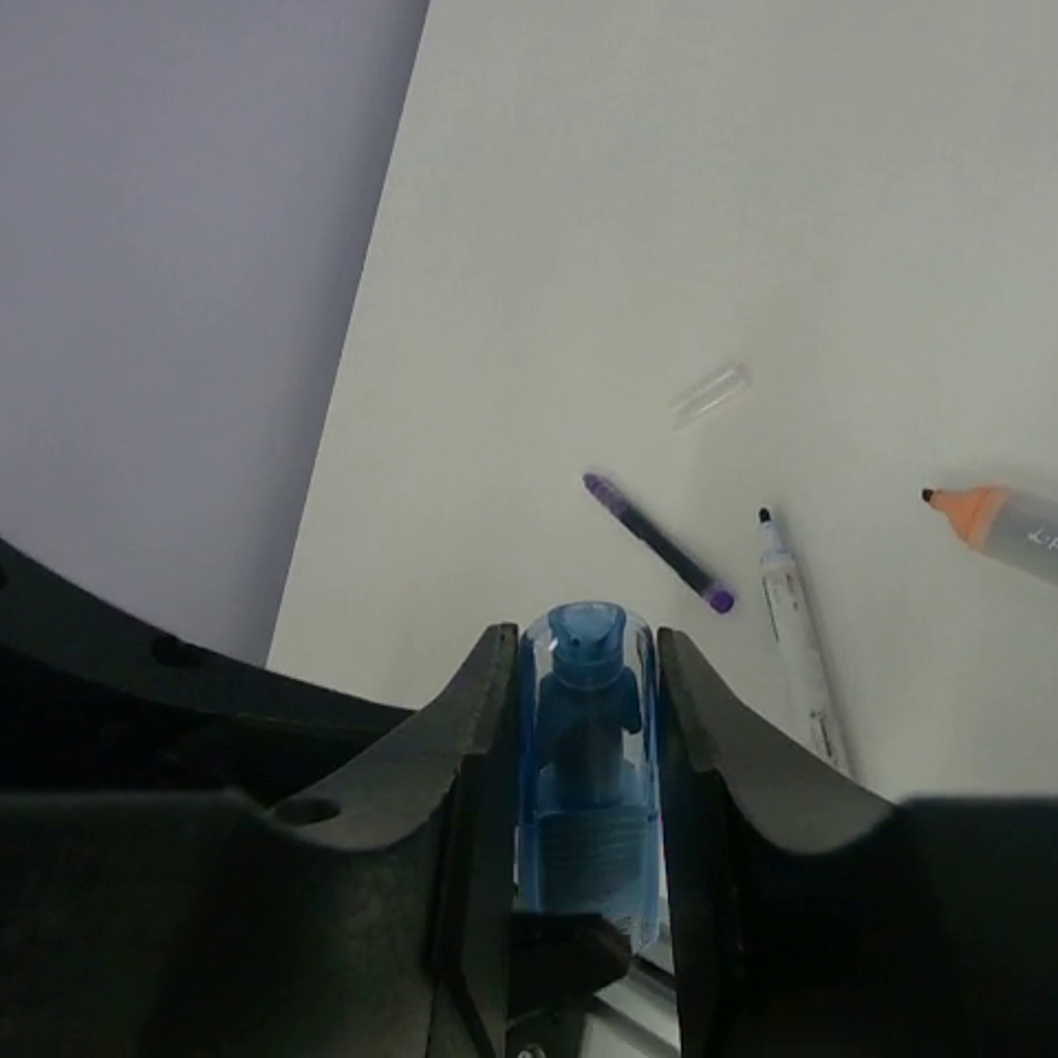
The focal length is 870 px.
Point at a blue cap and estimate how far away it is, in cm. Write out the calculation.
Pixel: (585, 629)
Edges: (554, 645), (622, 645)
Apparent size = 622 - 554 = 68 px
Actual size ≈ 1.1 cm
Depth = focal length * actual size / apparent size = 870 * 1.1 / 68 = 14.1 cm
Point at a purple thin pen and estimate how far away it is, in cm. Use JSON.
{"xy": [713, 589], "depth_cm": 37.9}
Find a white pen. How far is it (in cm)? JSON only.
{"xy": [801, 655], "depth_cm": 33.6}
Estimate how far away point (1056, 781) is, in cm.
27.6
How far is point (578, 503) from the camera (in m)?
0.453
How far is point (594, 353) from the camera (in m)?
0.470
